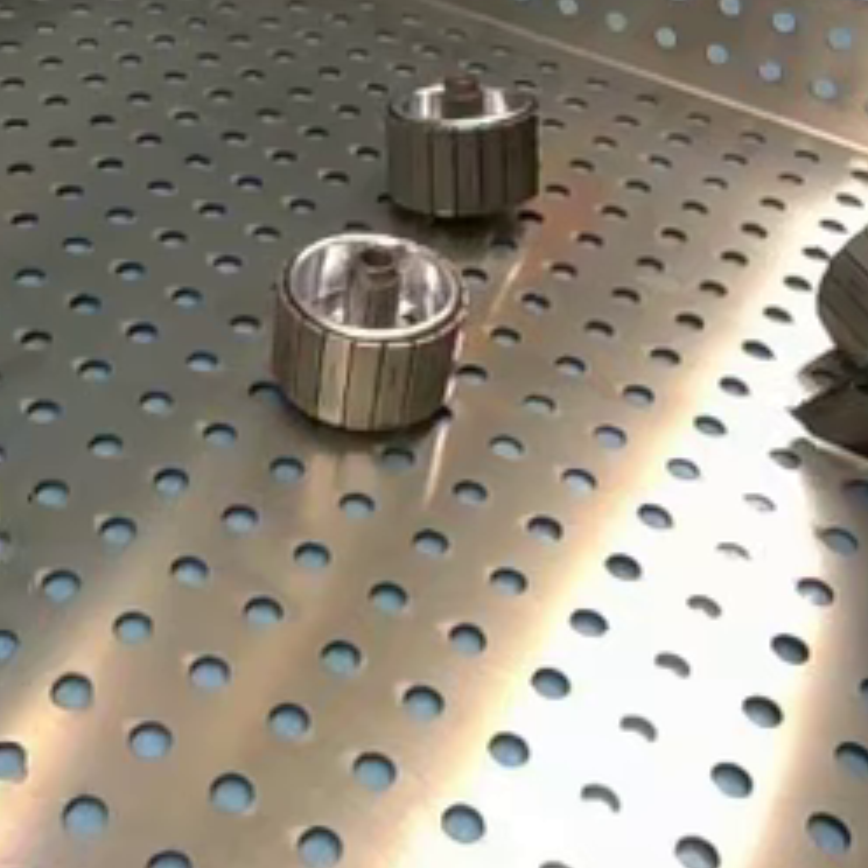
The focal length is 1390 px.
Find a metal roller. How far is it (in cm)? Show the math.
Pixel: (369, 309)
Edge pixels: (369, 236), (369, 428)
Span in pixels = 428 - 236 = 192 px
Physical span ≈ 3.7 cm
Distance from the camera = focal length * physical span / span in pixels = 1390 * 3.7 / 192 = 26.8 cm
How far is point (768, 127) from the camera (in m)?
0.365
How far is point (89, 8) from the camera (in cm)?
38.3
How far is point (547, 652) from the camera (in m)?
0.221
